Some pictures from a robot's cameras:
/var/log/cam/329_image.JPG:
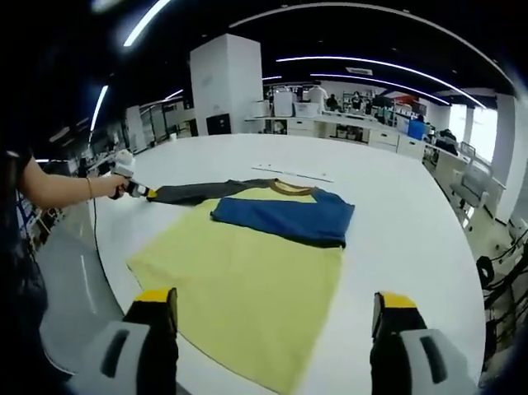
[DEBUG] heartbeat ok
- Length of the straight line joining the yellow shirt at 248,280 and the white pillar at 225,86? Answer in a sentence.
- Measured point to point, the yellow shirt at 248,280 and the white pillar at 225,86 are 303.5 cm apart.
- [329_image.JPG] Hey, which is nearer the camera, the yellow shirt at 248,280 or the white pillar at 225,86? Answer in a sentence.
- Comparing how far the yellow shirt at 248,280 and the white pillar at 225,86 are from the camera, the nearer is the yellow shirt.
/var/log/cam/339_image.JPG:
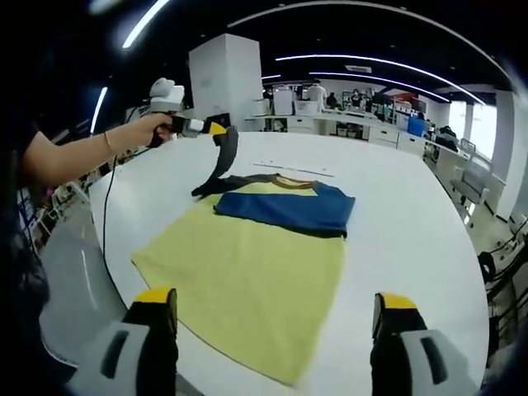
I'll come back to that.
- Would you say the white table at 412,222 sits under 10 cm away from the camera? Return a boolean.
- False
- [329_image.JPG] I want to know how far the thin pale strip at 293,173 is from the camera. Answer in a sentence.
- From where the picture was taken, the thin pale strip at 293,173 is about 55.1 cm away.
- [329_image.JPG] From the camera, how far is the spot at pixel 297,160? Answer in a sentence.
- The distance from the camera to the spot at pixel 297,160 is 64.0 cm.
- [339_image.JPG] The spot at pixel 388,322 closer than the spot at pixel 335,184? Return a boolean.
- True
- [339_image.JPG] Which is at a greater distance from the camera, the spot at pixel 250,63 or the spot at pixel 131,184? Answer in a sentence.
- As for the spot at pixel 250,63 and the spot at pixel 131,184, the farther away is the spot at pixel 250,63.
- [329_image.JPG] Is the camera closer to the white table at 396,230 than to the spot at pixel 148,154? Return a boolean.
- True
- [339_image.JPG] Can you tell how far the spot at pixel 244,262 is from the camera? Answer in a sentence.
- From where the picture was taken, the spot at pixel 244,262 is about 26.0 cm away.
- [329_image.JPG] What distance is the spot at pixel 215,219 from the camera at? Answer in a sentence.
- By my estimate, the spot at pixel 215,219 is 36.3 cm from the camera.
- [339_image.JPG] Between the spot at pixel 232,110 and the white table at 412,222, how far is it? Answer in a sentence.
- Measured point to point, the white table at 412,222 and the spot at pixel 232,110 are 287.3 cm apart.
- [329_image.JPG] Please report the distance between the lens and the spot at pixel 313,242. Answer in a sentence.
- Along the camera's viewing axis, the spot at pixel 313,242 is 29.4 cm out.
